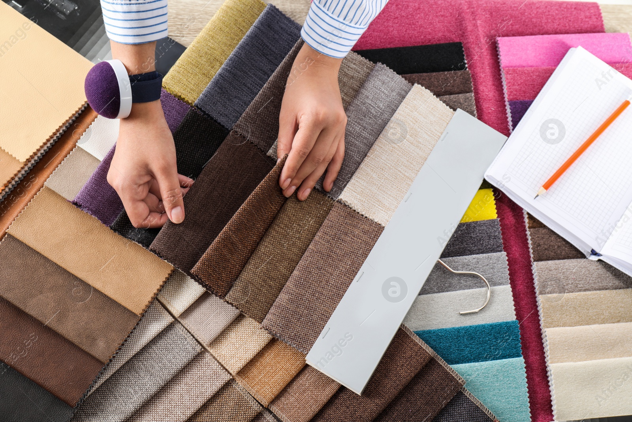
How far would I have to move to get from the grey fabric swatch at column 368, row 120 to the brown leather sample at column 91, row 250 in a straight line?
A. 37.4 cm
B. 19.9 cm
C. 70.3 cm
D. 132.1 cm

A

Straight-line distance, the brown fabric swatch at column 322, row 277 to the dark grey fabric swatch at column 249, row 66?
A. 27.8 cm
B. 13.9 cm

A

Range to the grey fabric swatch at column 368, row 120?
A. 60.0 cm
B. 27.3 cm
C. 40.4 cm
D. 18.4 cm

A

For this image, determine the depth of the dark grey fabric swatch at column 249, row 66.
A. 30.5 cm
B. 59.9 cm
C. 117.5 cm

B

